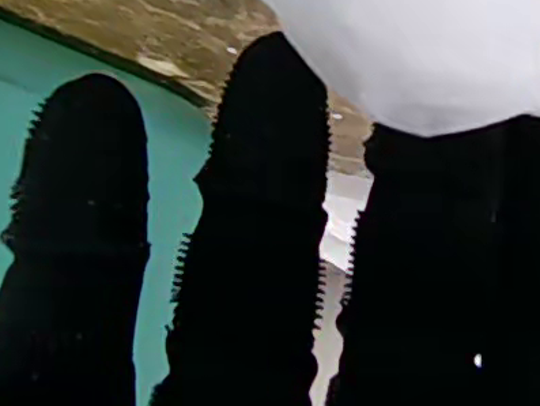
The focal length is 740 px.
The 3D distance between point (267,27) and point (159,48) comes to 1.6 inches.
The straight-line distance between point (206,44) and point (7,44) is 1.8 inches.
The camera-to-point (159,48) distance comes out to 7.7 inches.
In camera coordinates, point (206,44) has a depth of 7.2 inches.
